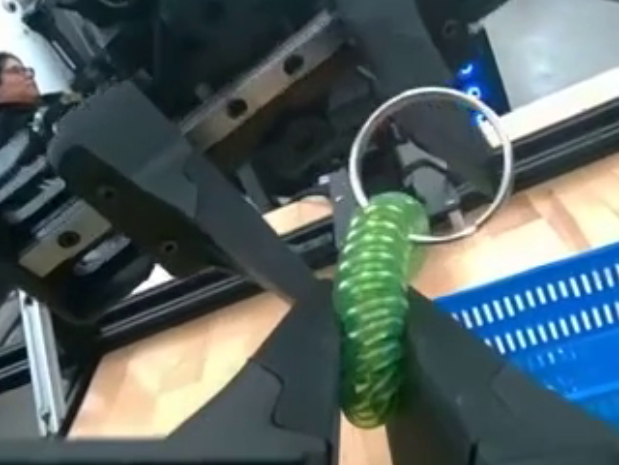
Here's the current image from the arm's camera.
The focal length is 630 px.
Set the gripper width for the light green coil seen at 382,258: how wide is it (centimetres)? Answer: About 1 cm.
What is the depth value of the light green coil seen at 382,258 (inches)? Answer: About 4 in.
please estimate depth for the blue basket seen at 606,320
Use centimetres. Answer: About 41 cm.
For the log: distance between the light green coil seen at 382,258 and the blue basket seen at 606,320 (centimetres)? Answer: About 37 cm.
